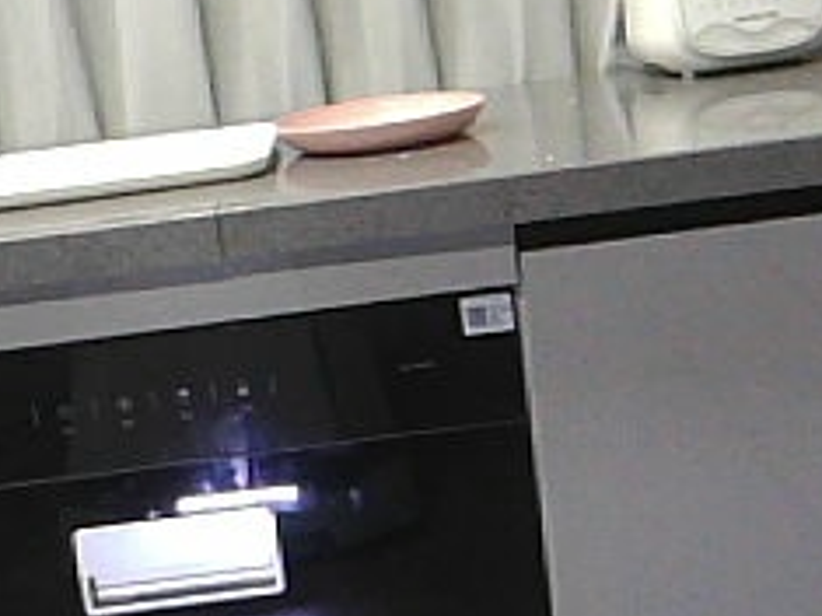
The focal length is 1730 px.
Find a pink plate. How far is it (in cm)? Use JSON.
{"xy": [386, 120], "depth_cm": 150.7}
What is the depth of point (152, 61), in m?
1.930
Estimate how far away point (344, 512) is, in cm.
141.1
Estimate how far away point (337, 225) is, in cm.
133.5
